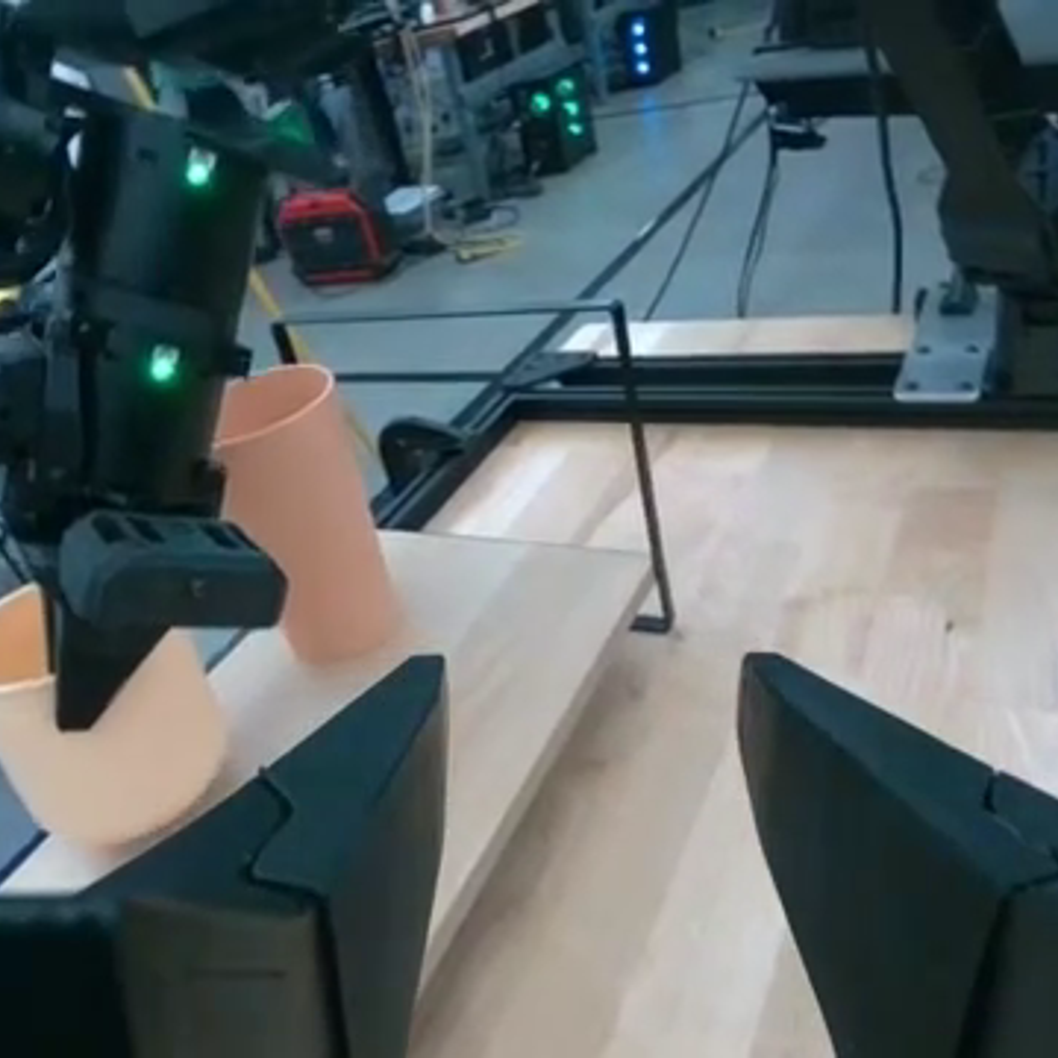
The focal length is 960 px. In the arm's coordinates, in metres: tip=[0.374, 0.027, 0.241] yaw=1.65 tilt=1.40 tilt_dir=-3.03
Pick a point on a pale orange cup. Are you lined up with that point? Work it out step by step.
Pale orange cup: at (98, 730)
Going straight down, the gripper lands: below the picture
Gap right in the picture: about -0.184 m
Gap up in the picture: about 0.171 m
Picture right, in the arm's axes = (cos(yaw), sin(yaw)) = (cos(1.65), sin(1.65)) = (-0.079, 0.997)
Picture up, in the arm's axes = (-sin(yaw), cos(yaw)) = (-0.997, -0.079)
Move = gap right * picture right + gap up * picture up = -0.184 * (-0.079, 0.997) + 0.171 * (-0.997, -0.079) = (-0.156, -0.197) m
Target = tip + move = (0.374, 0.027) + (-0.156, -0.197) = (0.218, -0.170) m
Length of the move = sqrt((-0.156)^2 + (-0.197)^2) = 0.251 m
Lined up (within 0.02 m)? 0.251 >= 0.02, so no
